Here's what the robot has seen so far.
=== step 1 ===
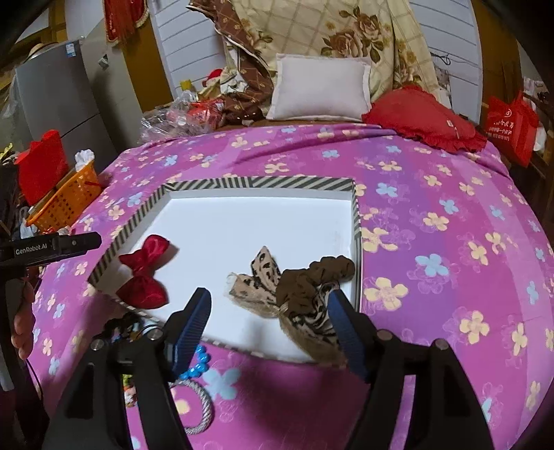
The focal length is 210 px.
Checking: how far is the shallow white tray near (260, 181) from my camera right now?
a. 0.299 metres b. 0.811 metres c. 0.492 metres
a
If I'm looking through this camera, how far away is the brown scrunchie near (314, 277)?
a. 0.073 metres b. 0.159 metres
b
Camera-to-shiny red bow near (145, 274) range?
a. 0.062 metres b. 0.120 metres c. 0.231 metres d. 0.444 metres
c
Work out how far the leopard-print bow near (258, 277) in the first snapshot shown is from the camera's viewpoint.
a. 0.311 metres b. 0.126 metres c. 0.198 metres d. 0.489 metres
c
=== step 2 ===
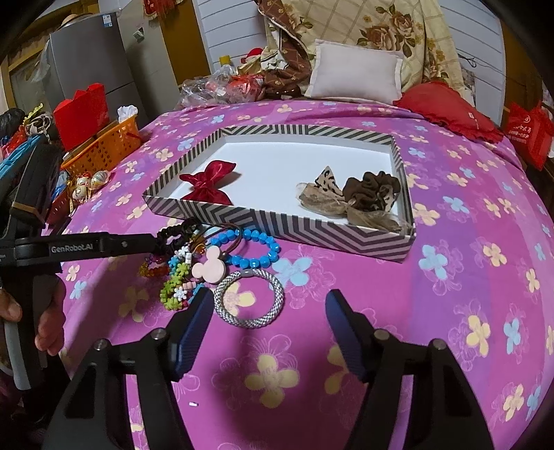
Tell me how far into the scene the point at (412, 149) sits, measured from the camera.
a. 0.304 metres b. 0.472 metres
a
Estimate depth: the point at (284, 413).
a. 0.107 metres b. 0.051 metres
a
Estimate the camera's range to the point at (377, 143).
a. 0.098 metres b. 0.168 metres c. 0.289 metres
c
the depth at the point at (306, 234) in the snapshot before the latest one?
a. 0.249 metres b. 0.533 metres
a
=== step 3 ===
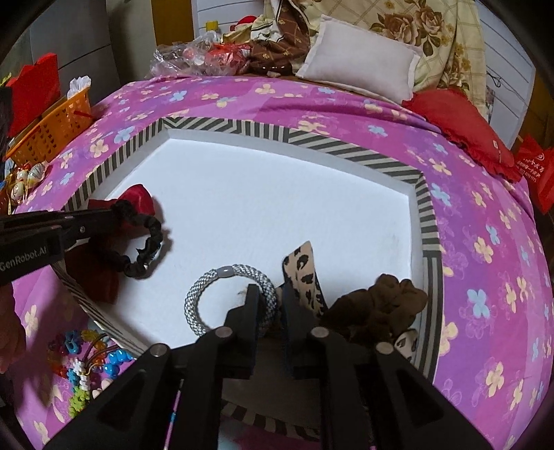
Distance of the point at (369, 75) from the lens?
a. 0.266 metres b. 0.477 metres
b
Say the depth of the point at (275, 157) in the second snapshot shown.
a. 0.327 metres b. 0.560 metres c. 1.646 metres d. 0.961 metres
a
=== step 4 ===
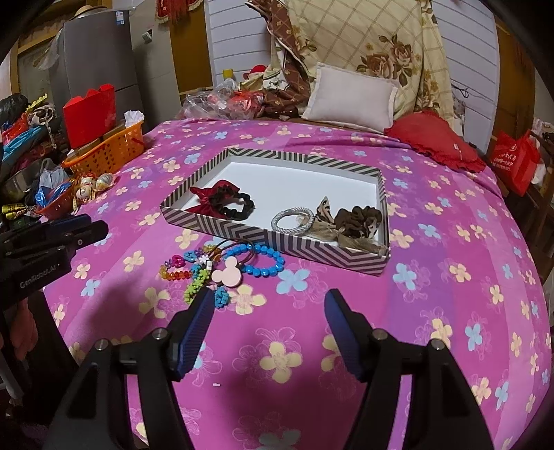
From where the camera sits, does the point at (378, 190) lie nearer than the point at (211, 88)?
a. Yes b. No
a
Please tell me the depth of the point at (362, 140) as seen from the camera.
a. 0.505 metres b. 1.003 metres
a
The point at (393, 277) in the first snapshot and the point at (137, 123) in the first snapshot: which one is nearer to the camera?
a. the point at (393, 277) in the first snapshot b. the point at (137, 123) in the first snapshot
a
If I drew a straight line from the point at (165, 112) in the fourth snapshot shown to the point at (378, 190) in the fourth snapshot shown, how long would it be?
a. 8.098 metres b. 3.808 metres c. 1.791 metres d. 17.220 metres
c
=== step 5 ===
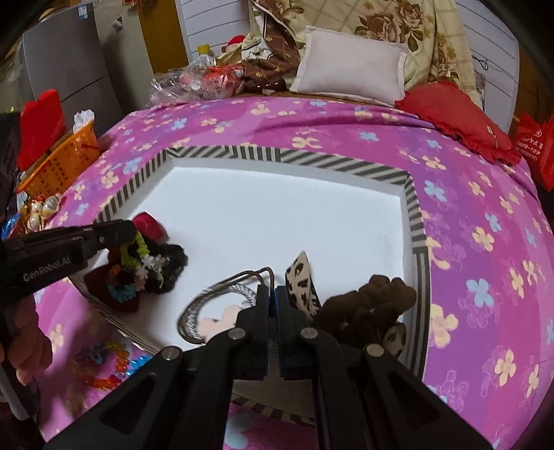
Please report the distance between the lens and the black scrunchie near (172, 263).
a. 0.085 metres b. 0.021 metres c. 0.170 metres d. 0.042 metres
c
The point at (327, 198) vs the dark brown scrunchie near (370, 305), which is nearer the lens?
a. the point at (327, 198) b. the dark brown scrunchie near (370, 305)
b
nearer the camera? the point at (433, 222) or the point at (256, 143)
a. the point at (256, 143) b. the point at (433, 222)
b
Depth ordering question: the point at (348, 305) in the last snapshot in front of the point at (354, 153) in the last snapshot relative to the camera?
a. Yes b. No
a
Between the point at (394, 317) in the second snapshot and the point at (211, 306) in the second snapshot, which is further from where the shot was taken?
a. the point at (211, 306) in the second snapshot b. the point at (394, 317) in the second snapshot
b
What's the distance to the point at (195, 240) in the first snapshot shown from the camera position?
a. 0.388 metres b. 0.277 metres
b
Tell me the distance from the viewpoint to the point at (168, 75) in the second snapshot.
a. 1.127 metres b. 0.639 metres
a
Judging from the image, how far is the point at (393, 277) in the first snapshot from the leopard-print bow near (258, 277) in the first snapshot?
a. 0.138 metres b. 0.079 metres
a
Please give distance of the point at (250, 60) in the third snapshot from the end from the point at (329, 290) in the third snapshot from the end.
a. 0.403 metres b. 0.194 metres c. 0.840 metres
c
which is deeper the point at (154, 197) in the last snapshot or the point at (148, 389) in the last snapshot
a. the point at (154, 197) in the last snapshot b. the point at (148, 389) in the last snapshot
a
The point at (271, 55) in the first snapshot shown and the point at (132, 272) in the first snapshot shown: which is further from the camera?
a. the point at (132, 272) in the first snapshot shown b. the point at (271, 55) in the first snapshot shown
b
